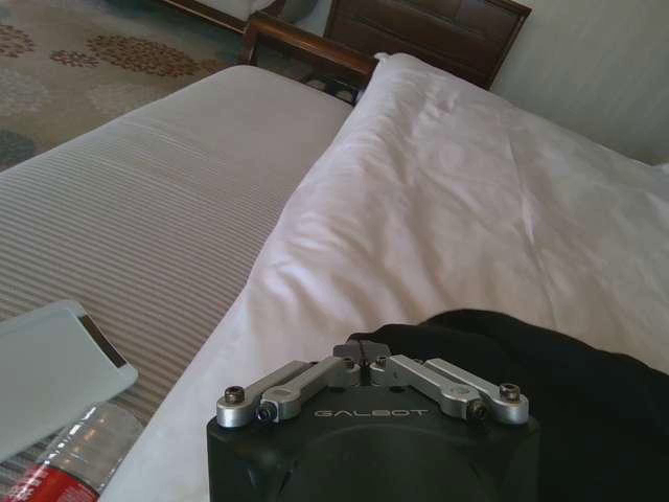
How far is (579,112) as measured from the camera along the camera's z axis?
302.9cm

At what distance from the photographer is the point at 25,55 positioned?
1856mm

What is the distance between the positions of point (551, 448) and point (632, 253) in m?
0.54

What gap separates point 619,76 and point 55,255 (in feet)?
11.59

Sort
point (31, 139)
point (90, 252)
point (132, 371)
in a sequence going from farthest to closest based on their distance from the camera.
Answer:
point (31, 139), point (90, 252), point (132, 371)

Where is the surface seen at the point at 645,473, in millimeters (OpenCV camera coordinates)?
(245, 172, 323)

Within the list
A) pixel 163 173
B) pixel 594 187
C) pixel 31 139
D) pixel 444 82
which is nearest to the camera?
pixel 163 173

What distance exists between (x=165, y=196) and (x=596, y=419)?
0.67 metres

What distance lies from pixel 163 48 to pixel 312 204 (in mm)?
2487

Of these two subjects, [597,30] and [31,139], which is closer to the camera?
[31,139]

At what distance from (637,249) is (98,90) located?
209.1 centimetres

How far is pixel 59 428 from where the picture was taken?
37.9 cm

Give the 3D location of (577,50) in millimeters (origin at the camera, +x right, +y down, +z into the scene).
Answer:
(1679, -1420, 2828)

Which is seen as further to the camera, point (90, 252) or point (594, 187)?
point (594, 187)

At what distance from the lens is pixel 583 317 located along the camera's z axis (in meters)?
0.48

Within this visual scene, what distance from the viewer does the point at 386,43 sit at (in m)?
2.64

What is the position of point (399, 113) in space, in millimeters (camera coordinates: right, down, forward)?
(144, -318, 918)

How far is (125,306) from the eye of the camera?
1.688 ft

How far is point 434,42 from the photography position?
2579 millimetres

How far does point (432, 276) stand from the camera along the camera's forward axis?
465mm

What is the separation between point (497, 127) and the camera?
1013 millimetres

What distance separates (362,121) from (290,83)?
595mm

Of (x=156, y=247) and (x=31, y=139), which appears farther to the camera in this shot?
(x=31, y=139)
